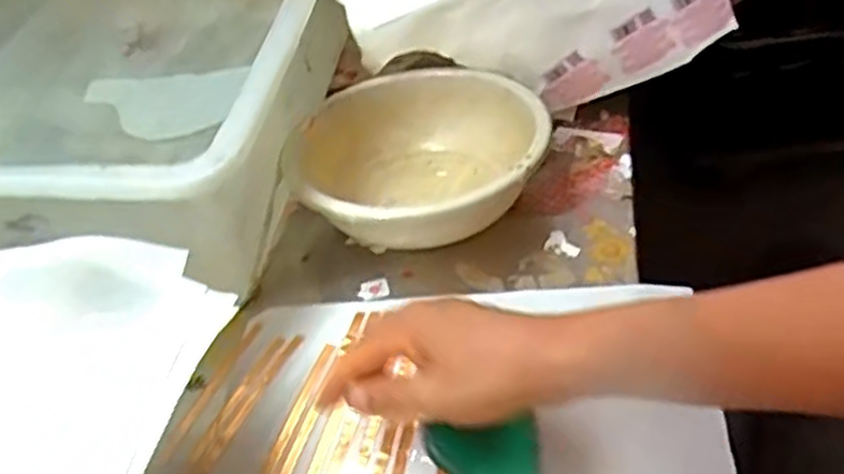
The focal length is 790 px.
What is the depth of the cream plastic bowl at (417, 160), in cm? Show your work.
Opposite edges: (281, 167), (550, 138)
Actual size ≈ 20.7 cm
Apparent size = √((550 − 281)² + (167 − 138)²) = 271 px
Distance from the camera = focal length × actual size / apparent size = 790 × 20.7 / 271 = 60.3 cm
